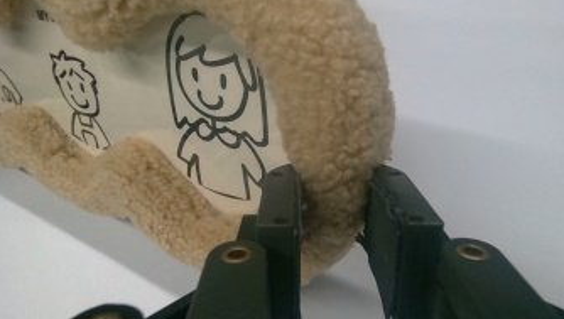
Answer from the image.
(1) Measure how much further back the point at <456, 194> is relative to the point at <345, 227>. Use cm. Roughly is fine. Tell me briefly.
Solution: 7 cm behind.
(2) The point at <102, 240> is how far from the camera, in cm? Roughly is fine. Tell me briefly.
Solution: Roughly 20 cm.
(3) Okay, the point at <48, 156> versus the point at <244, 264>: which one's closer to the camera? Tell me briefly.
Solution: Pretty sure it's the point at <244, 264>.
